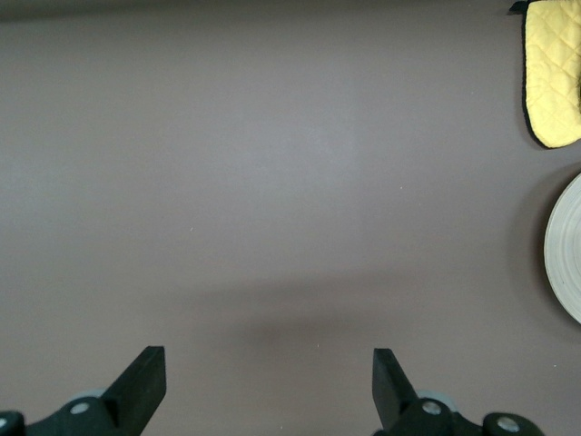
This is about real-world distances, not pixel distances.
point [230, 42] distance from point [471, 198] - 45.5 cm
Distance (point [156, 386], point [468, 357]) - 56.7 cm
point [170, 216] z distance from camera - 56.2 cm
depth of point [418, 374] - 56.9 cm
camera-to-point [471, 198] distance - 55.7 cm
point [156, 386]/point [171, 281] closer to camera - point [156, 386]
